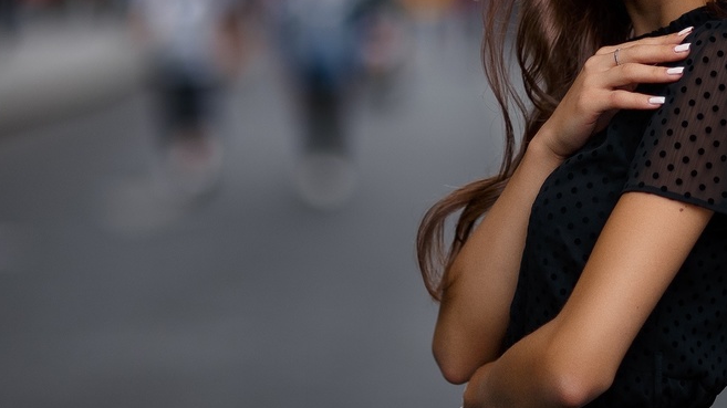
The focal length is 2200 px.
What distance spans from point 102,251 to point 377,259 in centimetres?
159

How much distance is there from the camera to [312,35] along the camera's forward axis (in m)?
16.7

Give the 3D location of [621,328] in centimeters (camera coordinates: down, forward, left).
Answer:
(13, 227, -27)

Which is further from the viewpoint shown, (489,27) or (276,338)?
(276,338)

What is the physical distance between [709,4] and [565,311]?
1.25ft

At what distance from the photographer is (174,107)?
16067 mm

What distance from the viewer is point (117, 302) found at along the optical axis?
1054 centimetres

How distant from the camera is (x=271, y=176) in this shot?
1775 centimetres

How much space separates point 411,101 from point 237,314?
59.7ft

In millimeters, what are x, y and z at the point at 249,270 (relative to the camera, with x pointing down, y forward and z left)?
(352, 11766, 604)

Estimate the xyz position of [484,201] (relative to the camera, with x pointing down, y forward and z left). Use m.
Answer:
(0.00, 2.71, -0.15)

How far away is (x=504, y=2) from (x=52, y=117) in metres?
21.0

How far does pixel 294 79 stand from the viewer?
17.1 m

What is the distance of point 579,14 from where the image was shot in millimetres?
2687

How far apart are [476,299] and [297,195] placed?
536 inches

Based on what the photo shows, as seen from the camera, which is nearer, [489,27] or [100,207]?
[489,27]

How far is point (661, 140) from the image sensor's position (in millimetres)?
2280

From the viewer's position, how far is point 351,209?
49.3 ft

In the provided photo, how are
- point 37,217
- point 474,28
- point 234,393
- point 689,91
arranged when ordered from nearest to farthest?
point 689,91
point 234,393
point 37,217
point 474,28

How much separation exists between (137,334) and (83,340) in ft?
0.85

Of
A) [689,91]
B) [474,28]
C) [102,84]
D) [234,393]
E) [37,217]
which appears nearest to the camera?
[689,91]

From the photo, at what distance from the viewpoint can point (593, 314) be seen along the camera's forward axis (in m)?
2.26
